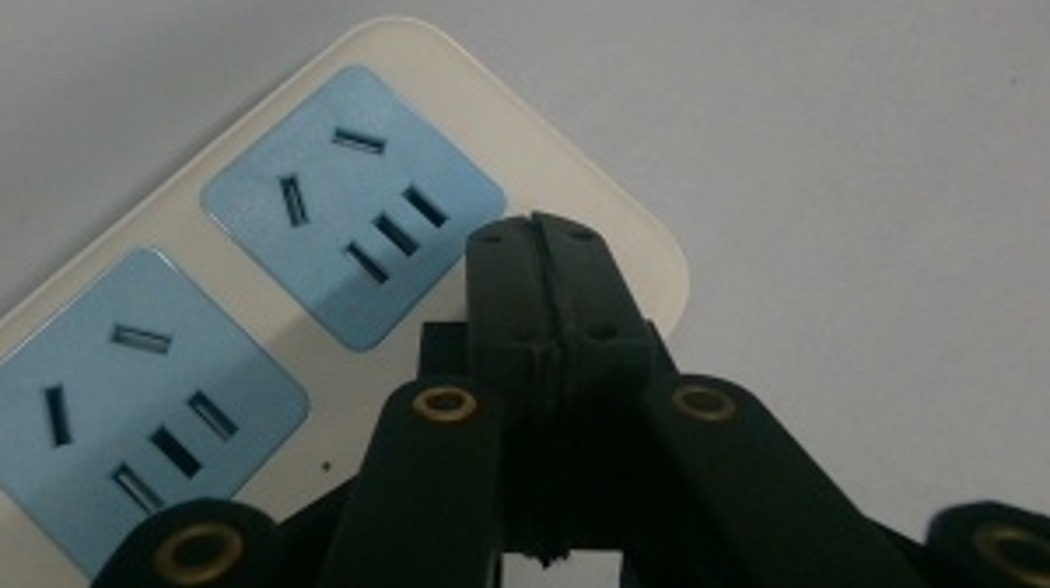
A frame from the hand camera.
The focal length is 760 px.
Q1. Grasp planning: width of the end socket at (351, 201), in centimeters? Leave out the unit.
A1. 3.3

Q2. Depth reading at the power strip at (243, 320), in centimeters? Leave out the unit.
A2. 10.5

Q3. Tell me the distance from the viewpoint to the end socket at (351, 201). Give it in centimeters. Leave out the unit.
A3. 11.3

